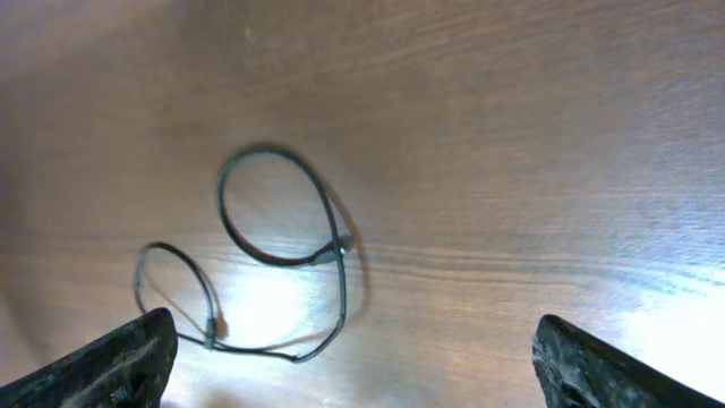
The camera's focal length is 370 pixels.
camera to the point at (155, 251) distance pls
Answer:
Approx. 0.490 meters
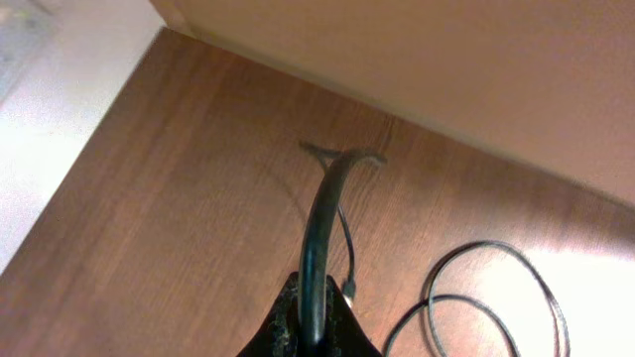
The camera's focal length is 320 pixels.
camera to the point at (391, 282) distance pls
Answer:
Approx. 0.406 meters
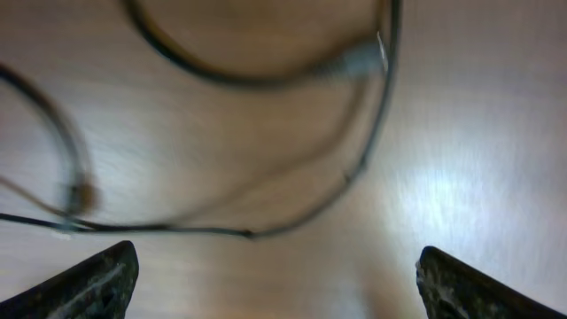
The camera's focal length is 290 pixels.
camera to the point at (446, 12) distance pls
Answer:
Approx. 0.142 meters
